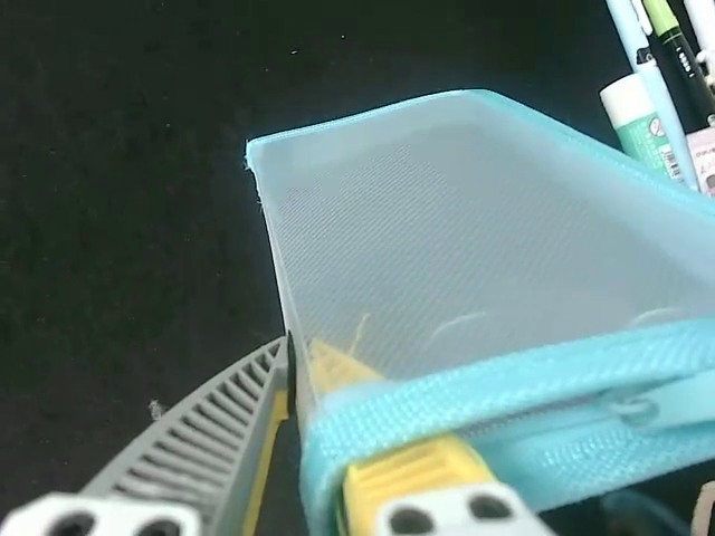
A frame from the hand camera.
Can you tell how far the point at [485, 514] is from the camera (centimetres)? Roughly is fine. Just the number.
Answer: 7
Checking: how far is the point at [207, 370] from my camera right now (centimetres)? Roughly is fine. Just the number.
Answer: 28
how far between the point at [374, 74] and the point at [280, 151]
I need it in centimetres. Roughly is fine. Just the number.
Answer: 7
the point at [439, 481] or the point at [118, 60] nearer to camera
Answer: point at [439, 481]
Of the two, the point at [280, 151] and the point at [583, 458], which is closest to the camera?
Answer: point at [583, 458]
